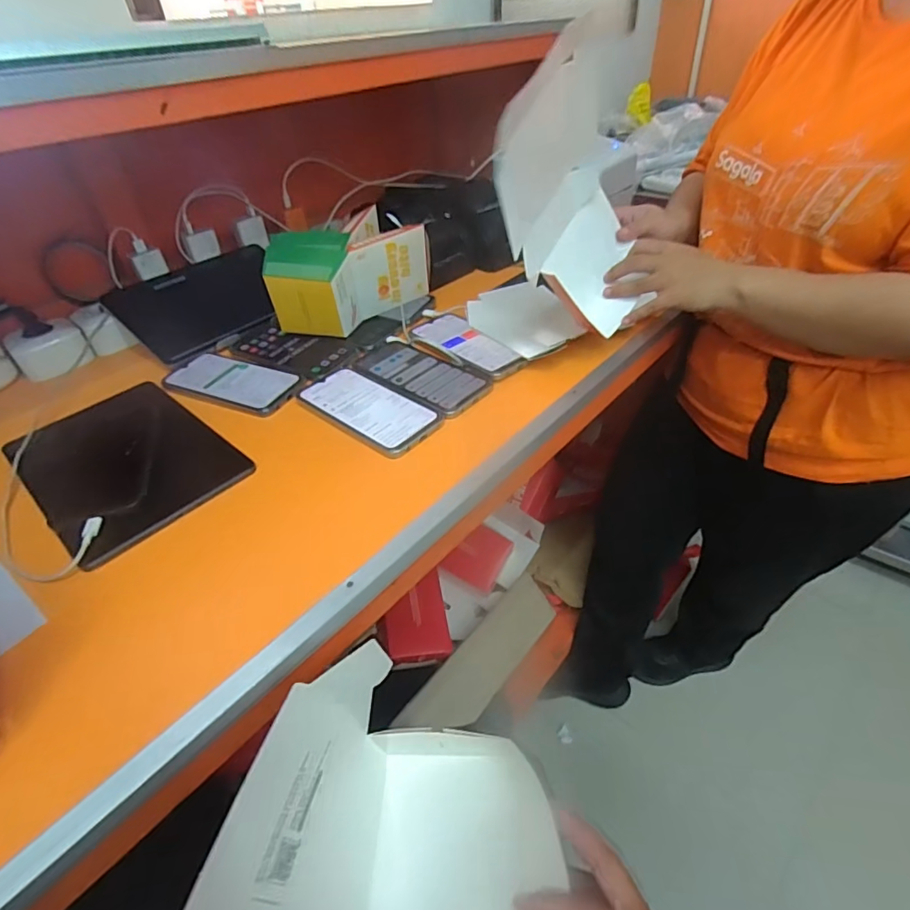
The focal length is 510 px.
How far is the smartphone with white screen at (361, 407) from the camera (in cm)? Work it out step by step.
Opposite edges: (311, 384), (421, 439)
Actual span parallel to the image plane ≈ 13.5 cm
Span in pixels = √((421 - 311)² + (439 - 384)²) = 123 px
Depth = focal length × actual span / span in pixels = 510 × 13.5 / 123 = 56.0 cm
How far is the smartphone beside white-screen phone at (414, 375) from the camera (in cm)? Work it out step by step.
Opposite edges: (371, 350), (474, 403)
Actual span parallel to the image plane ≈ 13.9 cm
Span in pixels = √((474 - 371)² + (403 - 350)²) = 116 px
Depth = focal length × actual span / span in pixels = 510 × 13.9 / 116 = 61.1 cm
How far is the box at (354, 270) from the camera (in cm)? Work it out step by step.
Opposite edges: (262, 274), (428, 274)
Actual span parallel to the image plane ≈ 22.6 cm
Span in pixels = 428 - 262 = 166 px
Depth = focal length × actual span / span in pixels = 510 × 22.6 / 166 = 69.4 cm
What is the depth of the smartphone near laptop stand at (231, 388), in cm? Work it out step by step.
Opposite edges: (177, 369), (288, 397)
Actual span parallel to the image plane ≈ 14.0 cm
Span in pixels = √((288 - 177)² + (397 - 369)²) = 114 px
Depth = focal length × actual span / span in pixels = 510 × 14.0 / 114 = 62.6 cm
